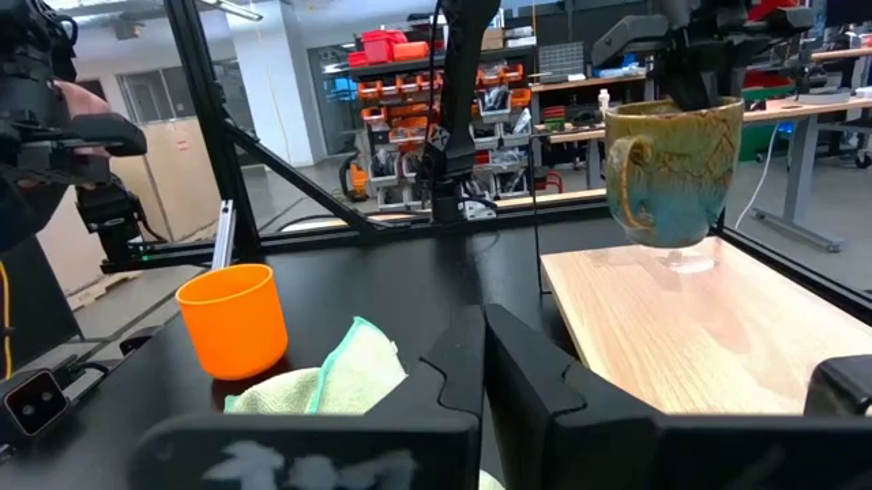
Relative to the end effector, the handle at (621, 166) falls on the right.
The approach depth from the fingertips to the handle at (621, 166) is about 10.0 inches.
